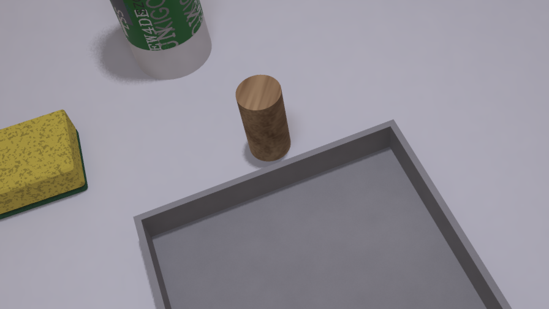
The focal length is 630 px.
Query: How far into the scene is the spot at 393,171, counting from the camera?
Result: approx. 514 mm
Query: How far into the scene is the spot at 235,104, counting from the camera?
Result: approx. 580 mm
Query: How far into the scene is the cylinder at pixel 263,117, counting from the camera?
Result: approx. 490 mm
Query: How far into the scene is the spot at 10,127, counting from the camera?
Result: approx. 552 mm
